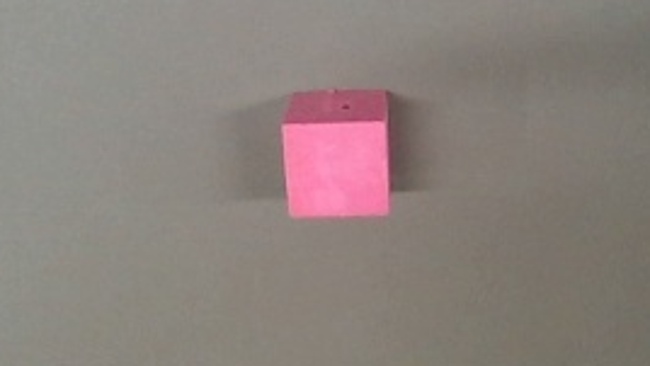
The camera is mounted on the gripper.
- Planning a pinch grasp on the pinkish-red cube: how wide is it? (Unit: millimeters) Answer in a sentence.
- Side to side, the width of the pinkish-red cube is about 59 mm.
- The pinkish-red cube is how far from the camera? (Unit: millimeters) Answer in a sentence.
- Seen from the camera, the pinkish-red cube lies at a depth of 543 mm.
